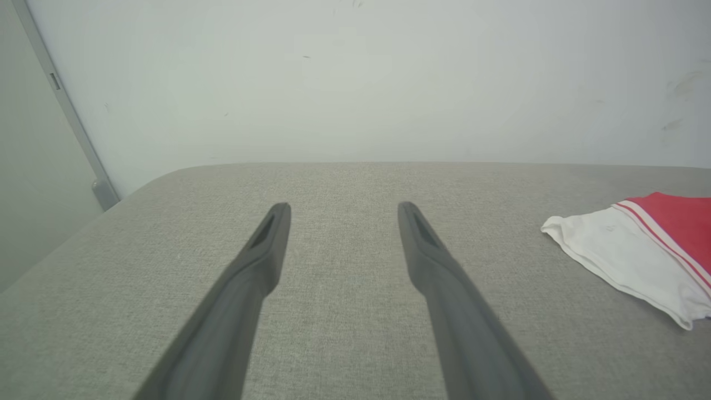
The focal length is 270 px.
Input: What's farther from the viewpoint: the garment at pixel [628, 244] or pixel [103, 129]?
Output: Seen from the camera, of the garment at pixel [628, 244] and pixel [103, 129] the further one is pixel [103, 129].
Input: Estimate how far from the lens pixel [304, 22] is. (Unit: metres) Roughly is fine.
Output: The depth of pixel [304, 22] is 0.55 m.
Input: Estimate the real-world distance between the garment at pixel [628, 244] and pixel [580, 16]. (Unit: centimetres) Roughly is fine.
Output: Straight-line distance, the garment at pixel [628, 244] to pixel [580, 16]: 50 cm.
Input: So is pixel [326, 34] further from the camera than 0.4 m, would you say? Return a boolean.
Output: true
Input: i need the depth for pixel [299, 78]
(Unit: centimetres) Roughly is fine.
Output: In camera coordinates, pixel [299, 78] has a depth of 60 cm.
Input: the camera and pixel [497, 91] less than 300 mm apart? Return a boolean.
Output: false
